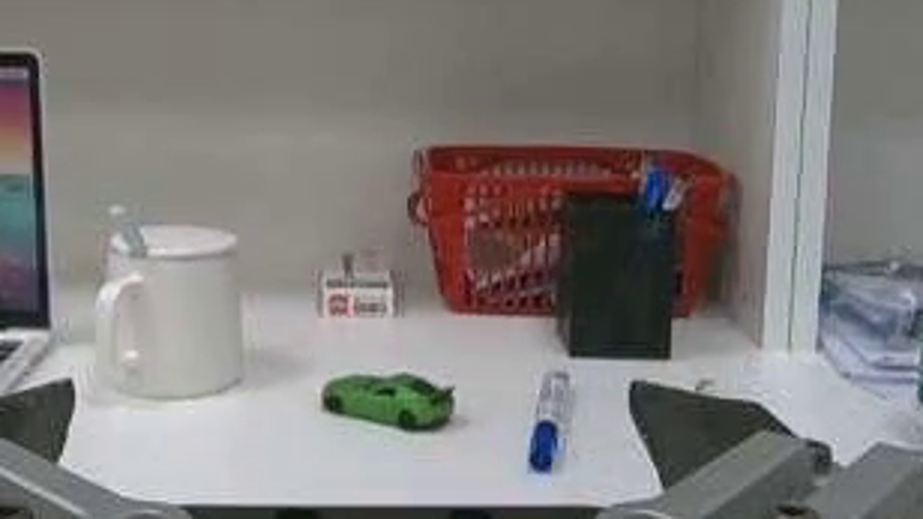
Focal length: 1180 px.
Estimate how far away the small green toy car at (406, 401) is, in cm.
74.3
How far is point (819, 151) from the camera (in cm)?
83.0
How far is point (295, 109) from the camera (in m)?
1.098
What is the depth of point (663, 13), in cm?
105.9
